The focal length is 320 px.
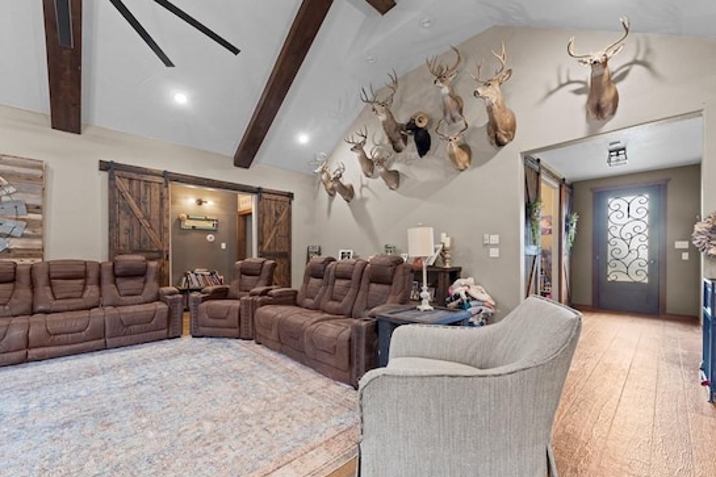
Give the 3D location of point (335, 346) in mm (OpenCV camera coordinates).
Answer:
(-184, 964, 2863)

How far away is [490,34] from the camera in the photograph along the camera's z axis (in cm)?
420

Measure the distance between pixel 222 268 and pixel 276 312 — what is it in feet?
15.9

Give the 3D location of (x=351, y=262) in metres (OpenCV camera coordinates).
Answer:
(-0.06, 0.29, 3.87)

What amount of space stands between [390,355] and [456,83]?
4061 millimetres

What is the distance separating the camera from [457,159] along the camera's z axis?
4.35 m

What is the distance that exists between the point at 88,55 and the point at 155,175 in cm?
170

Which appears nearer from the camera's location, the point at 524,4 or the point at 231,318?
the point at 524,4

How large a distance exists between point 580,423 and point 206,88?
5.91 m

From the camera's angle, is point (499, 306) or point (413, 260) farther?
point (413, 260)

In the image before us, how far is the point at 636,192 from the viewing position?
573cm

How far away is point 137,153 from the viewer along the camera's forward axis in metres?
5.34

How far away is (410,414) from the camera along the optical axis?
1.31 meters

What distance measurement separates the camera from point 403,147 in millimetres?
5236

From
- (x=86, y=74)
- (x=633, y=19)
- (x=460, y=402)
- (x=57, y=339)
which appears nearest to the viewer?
(x=460, y=402)

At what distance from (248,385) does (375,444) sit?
181cm

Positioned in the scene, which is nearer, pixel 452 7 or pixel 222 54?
pixel 452 7

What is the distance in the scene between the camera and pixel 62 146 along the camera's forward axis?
4.76 m

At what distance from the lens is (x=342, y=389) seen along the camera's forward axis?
2.73 metres

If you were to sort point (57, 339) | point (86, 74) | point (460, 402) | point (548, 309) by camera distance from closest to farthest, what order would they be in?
point (460, 402), point (548, 309), point (57, 339), point (86, 74)

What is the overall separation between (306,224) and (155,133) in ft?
10.2

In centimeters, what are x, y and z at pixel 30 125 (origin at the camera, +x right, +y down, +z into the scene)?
(-424, -146, 456)

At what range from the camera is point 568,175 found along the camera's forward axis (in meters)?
5.98
